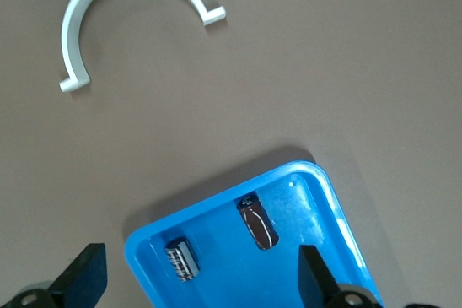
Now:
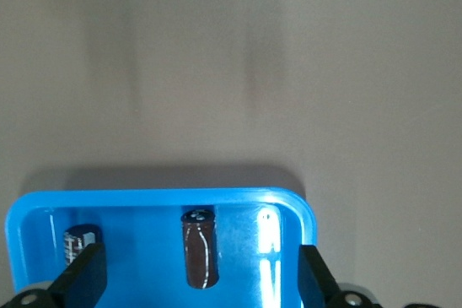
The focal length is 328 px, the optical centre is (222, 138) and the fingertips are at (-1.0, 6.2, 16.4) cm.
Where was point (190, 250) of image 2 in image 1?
[252, 226]
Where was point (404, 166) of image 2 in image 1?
[372, 110]
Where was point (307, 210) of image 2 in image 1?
[317, 168]
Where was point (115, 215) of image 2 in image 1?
[192, 224]
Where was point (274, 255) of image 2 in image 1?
[310, 207]
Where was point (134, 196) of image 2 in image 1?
[200, 206]
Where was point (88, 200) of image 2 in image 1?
[170, 222]
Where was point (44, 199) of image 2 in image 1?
[142, 233]
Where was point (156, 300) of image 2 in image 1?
[243, 269]
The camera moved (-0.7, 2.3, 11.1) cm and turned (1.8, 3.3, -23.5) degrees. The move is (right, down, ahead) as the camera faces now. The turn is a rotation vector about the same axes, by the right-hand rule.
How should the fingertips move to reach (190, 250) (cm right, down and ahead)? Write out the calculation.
Match in image 1: (252, 226)
Lens distortion: small, but the parallax is too slight for a reliable depth
Depth ≈ 27.3 cm
Right of the camera = (x − centre x) × depth ÷ focal length = (190 − 222) × 27.3 ÷ 328 = -2.7 cm
Down from the camera = (y − centre y) × depth ÷ focal length = (250 − 138) × 27.3 ÷ 328 = 9.3 cm
Offset = (right, down, depth) − fingertips = (-2.7, 9.3, 27.3) − (-1.0, 6.2, 16.4) = (-1.7, 3.1, 10.9) cm
Is that point where the fingertips would close? no
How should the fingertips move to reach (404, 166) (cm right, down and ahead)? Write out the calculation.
Match in image 1: (372, 110)
Lens distortion: small
Corrected for the turn = (372, 110) rotated by (-1.8, -3.3, 23.5) degrees = (347, 177)
Shift in x = 347 − 404 = -57 px
Pixels from centre = 347 − 222 = 125 px
Depth = (focal length × move right − pixels from centre × move ahead) ÷ shift = (328 × (-0.7) − 125 × 11.1) ÷ (-57) = (-229.6 − 1387.5) ÷ (-57) = -1617.1 ÷ (-57) = 28.4 cm
Right of the camera = (x − centre x) × depth ÷ focal length = (404 − 222) × 28.4 ÷ 328 = 15.8 cm
Down from the camera = (y − centre y) × depth ÷ focal length = (166 − 138) × 28.4 ÷ 328 = 2.4 cm
Offset = (right, down, depth) − fingertips = (15.8, 2.4, 28.4) − (-1.0, 6.2, 16.4) = (16.8, -3.8, 12.0) cm
Is that point where the fingertips would close? no
